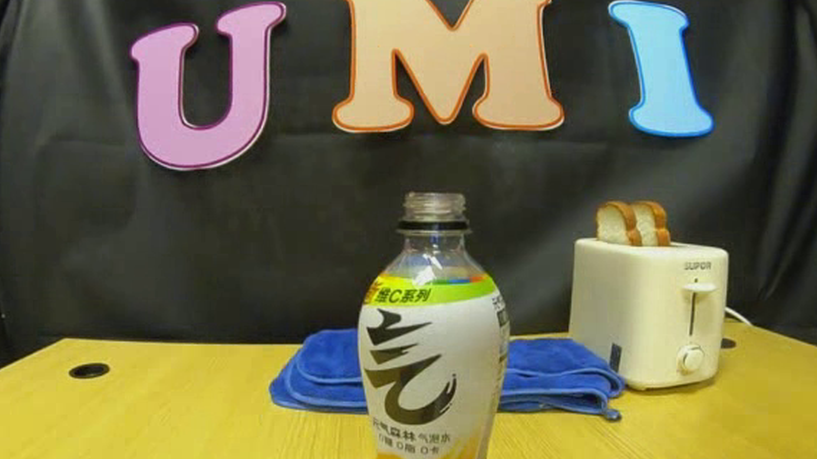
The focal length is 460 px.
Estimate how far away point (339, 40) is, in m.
0.619
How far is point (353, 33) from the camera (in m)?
0.613
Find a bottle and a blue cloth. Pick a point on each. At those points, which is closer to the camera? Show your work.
Bottle: pixel (435, 317), depth ≈ 15.7 cm
Blue cloth: pixel (556, 377), depth ≈ 40.7 cm
Compare the depths: 15.7 < 40.7
Answer: bottle
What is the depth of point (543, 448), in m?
0.325
